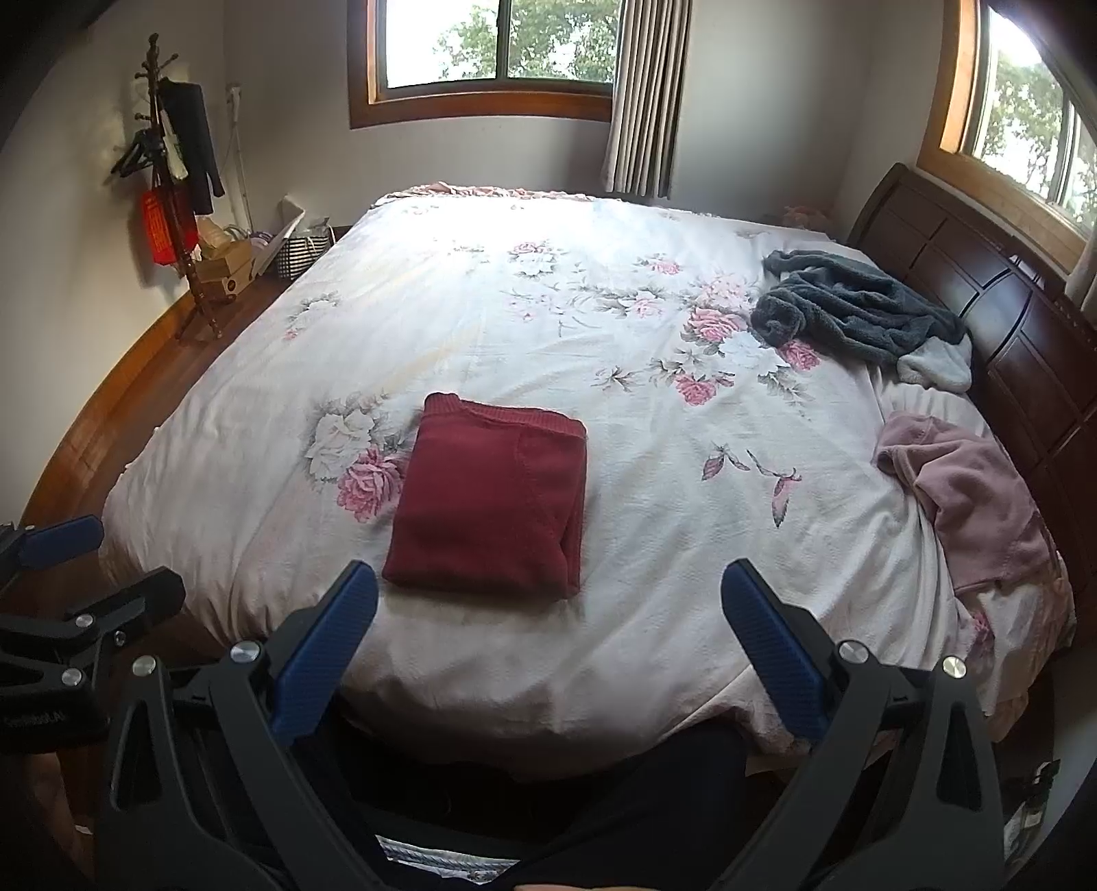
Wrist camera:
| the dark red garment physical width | 238 mm |
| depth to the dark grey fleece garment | 809 mm |
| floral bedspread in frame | yes |
